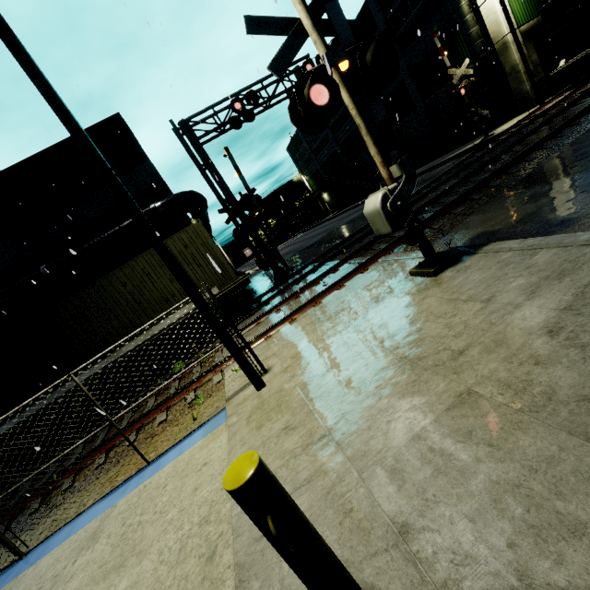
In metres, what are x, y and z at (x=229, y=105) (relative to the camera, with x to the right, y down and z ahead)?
(-3.28, -9.44, 14.70)

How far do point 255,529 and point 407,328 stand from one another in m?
2.96

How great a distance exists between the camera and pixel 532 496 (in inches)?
68.2

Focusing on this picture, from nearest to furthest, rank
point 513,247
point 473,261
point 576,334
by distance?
point 576,334 → point 513,247 → point 473,261

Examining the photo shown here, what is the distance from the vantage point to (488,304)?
11.8 feet

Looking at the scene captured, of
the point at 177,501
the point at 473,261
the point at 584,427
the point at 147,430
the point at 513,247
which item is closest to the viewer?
the point at 584,427

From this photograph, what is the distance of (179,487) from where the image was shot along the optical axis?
4.09m

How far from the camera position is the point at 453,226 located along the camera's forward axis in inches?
307

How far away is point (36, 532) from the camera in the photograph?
219 inches

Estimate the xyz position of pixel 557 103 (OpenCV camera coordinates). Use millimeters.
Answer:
(13273, -9681, 14930)

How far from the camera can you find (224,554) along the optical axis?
2.71m

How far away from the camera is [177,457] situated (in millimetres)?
4895

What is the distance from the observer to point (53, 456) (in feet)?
28.0

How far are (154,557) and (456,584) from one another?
3.14m

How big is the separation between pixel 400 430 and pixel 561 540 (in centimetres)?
125

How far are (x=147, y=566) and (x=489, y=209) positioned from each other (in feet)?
30.8

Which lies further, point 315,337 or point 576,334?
point 315,337

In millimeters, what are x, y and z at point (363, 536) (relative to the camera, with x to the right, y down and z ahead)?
(480, 1690, 2061)

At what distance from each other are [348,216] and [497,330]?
3059 cm

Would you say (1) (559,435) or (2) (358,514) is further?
(2) (358,514)

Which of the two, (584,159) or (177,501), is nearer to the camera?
(177,501)

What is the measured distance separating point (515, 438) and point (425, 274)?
3656 mm

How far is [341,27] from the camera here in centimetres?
474
